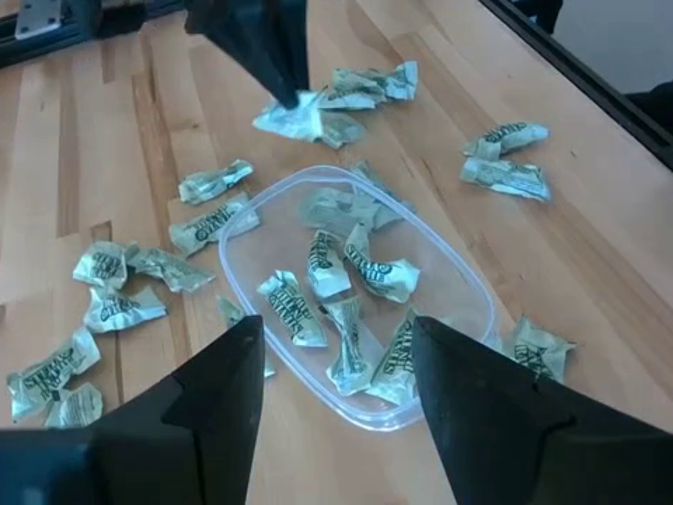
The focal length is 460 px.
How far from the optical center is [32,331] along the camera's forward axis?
27.4cm

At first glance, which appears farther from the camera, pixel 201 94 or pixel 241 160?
pixel 201 94

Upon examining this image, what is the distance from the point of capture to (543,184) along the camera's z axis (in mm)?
288

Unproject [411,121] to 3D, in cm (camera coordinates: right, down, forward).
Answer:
(5.5, -9.8, 34.8)

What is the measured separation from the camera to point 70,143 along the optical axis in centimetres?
37.6

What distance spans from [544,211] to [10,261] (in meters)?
0.37

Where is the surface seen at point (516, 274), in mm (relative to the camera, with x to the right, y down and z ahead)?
(102, 13, 268)

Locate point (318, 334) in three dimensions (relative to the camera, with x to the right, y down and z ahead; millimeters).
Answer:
(-10, 44, 244)

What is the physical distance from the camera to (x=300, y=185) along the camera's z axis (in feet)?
1.06

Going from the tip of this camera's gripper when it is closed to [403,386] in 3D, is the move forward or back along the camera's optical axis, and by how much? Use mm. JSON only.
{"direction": "forward", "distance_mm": 112}

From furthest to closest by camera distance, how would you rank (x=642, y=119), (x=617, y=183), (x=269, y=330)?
(x=642, y=119) → (x=617, y=183) → (x=269, y=330)

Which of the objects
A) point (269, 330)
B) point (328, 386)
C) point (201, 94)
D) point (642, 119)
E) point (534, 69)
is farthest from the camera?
point (201, 94)

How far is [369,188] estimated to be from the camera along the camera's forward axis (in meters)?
0.30

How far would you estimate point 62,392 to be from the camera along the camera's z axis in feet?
0.79

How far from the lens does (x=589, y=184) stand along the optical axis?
11.75 inches

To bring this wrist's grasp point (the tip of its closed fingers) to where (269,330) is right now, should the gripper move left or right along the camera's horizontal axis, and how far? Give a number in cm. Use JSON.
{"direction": "left", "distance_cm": 3.9}

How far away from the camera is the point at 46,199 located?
1.119 feet

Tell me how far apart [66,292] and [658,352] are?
1.131 ft

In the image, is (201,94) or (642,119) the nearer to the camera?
(642,119)

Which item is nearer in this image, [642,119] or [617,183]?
[617,183]

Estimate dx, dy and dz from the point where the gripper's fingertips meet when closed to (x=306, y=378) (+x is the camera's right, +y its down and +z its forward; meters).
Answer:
(-0.017, 0.047, 0.130)

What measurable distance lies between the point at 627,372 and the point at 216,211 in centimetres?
25.5

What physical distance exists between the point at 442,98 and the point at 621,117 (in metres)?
0.12

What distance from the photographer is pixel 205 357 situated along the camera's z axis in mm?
80

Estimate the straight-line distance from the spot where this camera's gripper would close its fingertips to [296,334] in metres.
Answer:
0.14

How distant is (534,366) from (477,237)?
0.08 metres

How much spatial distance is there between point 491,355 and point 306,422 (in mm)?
166
